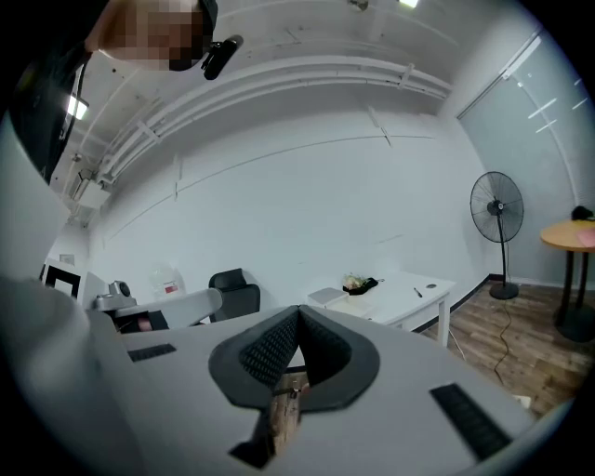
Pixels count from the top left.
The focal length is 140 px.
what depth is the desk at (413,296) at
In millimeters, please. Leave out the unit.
655
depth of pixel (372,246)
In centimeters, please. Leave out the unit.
117.8
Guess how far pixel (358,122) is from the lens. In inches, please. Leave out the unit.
52.3
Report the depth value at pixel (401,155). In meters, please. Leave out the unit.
1.257
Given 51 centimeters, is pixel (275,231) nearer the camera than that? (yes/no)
No
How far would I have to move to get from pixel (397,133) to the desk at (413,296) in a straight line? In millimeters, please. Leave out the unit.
1830
